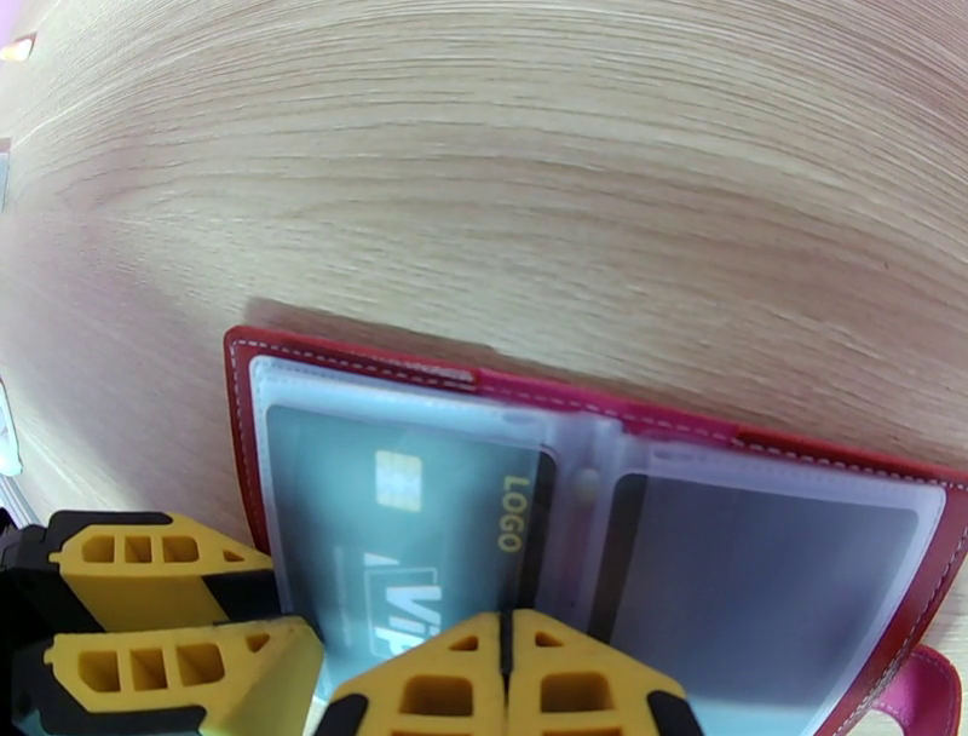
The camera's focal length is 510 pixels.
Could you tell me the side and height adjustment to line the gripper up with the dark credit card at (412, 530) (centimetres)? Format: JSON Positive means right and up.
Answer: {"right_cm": -1.8, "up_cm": 2.0}
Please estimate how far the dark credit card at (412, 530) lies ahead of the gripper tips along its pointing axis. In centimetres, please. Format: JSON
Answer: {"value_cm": 0.9}
